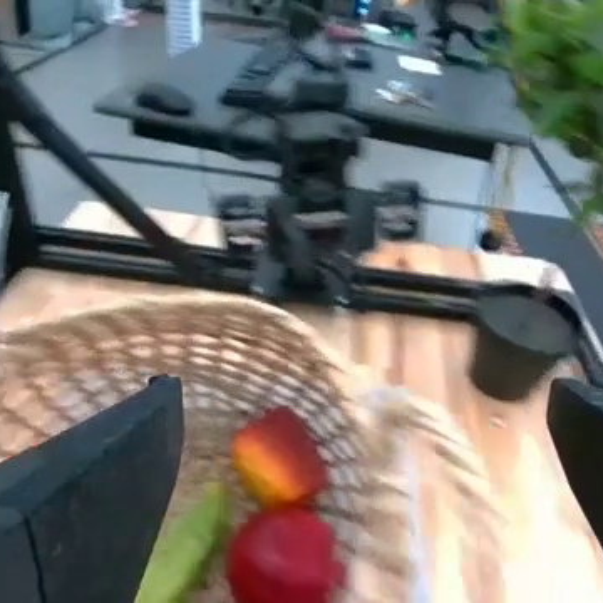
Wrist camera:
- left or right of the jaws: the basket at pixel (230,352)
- left
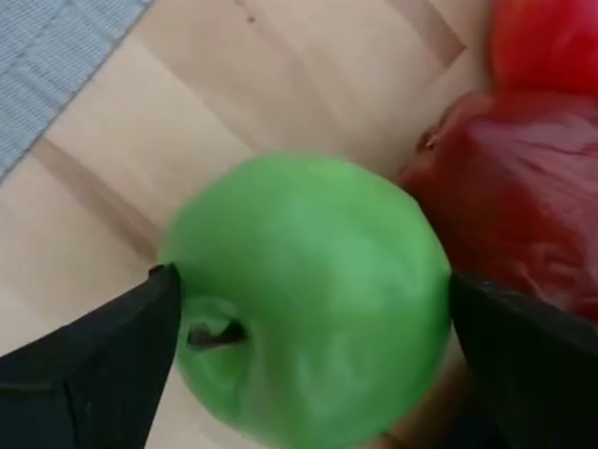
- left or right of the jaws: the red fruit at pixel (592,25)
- right
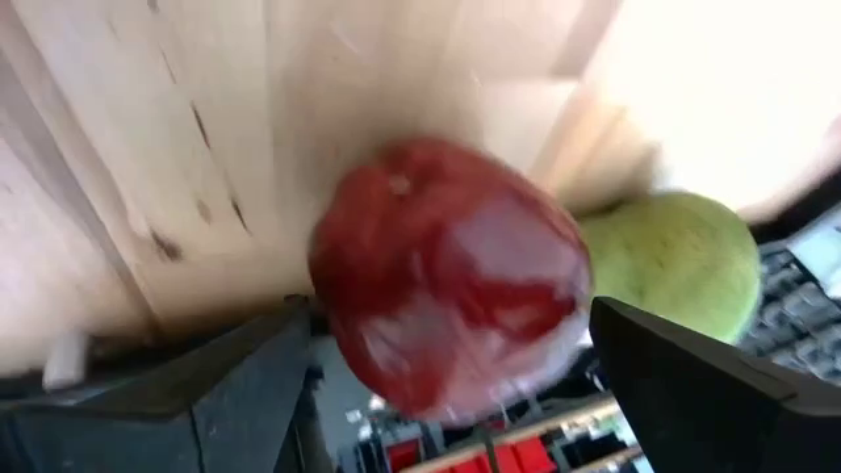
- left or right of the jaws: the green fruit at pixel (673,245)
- right
